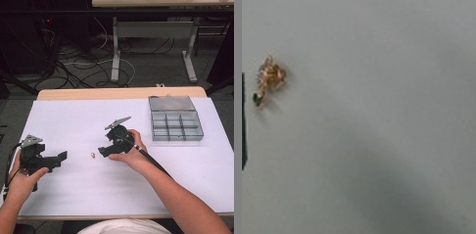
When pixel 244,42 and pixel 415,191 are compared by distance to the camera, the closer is pixel 415,191.
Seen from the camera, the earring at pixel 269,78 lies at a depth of 6.4 in.
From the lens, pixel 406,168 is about 6.1 in away.
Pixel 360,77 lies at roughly 6.6 in from the camera.
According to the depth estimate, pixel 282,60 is 6.8 in from the camera.
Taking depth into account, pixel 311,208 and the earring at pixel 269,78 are 2.1 in apart.
